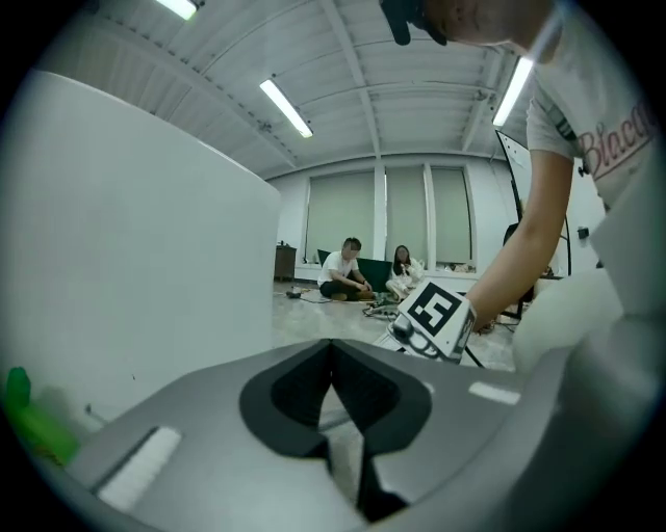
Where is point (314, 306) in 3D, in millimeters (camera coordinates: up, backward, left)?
(-349, -1380, 149)

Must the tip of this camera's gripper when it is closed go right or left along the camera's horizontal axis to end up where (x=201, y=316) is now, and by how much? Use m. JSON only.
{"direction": "left", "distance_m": 0.246}

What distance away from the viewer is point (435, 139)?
2.048 m

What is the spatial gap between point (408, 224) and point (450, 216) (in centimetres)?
79.9

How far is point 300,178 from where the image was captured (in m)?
3.353

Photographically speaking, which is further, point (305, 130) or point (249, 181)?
point (305, 130)

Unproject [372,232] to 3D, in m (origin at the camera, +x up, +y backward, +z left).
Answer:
(0.671, -2.910, -0.776)

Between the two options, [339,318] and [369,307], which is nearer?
[339,318]

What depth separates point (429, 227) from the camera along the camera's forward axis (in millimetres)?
2459

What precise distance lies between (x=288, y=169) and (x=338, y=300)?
325.2cm

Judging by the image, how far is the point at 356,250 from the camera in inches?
72.62

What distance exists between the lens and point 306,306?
136.2cm

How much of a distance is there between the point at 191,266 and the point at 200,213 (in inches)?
3.61

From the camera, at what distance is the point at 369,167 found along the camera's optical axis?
2.805 m

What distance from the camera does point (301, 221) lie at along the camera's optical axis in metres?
3.319

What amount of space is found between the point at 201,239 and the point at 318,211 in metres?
3.297

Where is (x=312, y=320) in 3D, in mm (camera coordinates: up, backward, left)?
(-352, -998, 123)

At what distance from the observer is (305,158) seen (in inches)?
120.26

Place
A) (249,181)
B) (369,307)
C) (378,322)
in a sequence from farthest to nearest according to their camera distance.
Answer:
(369,307) → (378,322) → (249,181)

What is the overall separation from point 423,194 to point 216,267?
3268 millimetres

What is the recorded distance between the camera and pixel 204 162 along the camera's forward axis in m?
0.198

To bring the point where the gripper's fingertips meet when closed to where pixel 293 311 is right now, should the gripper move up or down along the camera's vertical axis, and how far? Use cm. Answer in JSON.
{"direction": "down", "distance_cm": 28.6}

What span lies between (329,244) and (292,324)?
97.45 inches

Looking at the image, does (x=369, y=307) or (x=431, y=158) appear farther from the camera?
(x=431, y=158)

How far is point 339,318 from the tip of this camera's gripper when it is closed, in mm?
1008

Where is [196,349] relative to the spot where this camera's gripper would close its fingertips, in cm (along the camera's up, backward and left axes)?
(-10.3, -11.2, 26.3)

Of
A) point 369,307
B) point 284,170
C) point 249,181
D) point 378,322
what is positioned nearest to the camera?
point 249,181
